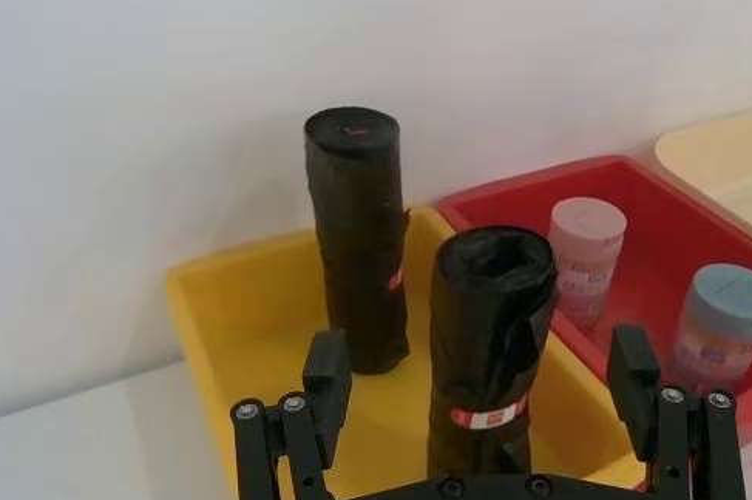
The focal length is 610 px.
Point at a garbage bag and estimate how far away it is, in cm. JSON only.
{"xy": [490, 347], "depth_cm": 23.1}
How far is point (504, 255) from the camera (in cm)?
23.7
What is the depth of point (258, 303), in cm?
40.3
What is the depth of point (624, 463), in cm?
27.4
